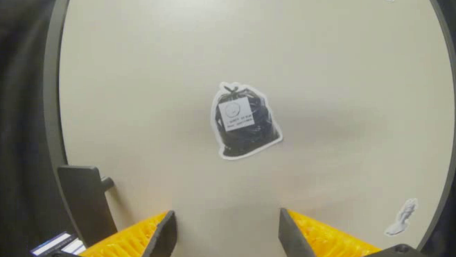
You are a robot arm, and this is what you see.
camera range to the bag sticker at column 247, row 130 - 15 centimeters
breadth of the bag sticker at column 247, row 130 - 4 centimeters
